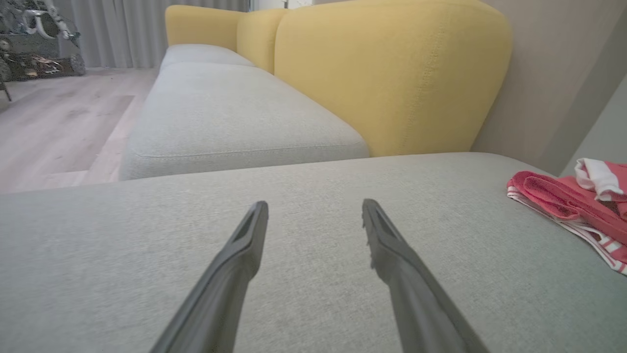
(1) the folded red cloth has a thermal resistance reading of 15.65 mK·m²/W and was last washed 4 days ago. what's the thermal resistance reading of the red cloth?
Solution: the red cloth's thermal resistance reading is 15.65 mK·m²/W.
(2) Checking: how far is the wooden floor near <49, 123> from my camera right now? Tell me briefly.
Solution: Roughly 124.6cm.
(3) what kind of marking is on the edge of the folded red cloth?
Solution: red and white stripes
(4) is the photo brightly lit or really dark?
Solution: it's brightly lit, with soft, even light.
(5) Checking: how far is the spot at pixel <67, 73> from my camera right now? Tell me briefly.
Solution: Depth: 214.5cm.
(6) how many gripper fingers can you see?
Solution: there are two gripper fingers in view.
